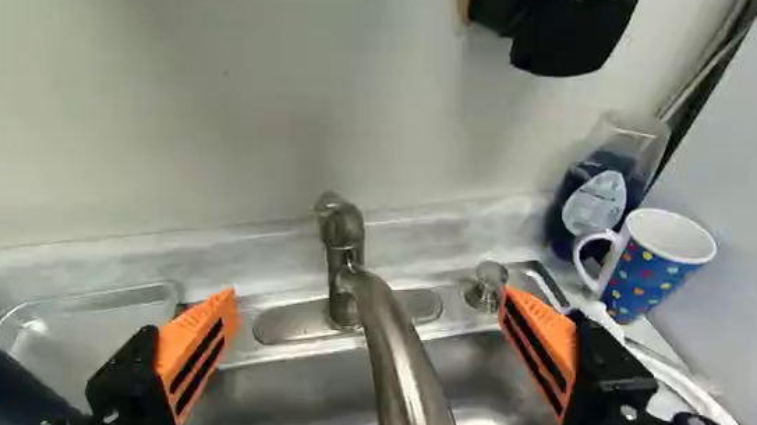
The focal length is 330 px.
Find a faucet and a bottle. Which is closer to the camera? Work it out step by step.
Faucet: pixel (416, 422), depth ≈ 19.6 cm
Bottle: pixel (605, 183), depth ≈ 40.3 cm
Compare the depths: 19.6 < 40.3
Closer to the camera: faucet
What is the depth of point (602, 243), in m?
0.44
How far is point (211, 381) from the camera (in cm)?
42.1
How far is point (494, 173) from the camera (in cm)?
47.4
